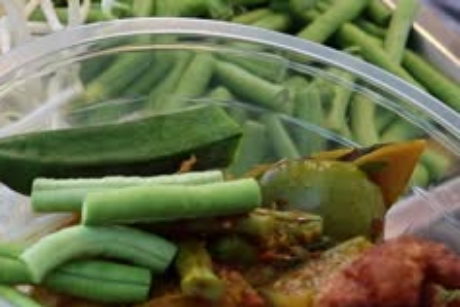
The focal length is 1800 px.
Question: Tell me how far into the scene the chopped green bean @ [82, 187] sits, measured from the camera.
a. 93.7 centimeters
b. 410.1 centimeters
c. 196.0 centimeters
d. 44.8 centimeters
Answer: d

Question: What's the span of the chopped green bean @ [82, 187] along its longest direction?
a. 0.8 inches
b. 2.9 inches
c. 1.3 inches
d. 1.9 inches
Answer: d

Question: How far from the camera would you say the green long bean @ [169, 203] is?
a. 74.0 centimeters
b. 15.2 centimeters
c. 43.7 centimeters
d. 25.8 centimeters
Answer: c

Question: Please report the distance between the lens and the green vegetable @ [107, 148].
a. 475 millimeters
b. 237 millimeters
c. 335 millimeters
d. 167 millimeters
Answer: a

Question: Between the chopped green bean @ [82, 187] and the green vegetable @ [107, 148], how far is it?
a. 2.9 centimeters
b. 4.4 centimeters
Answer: a

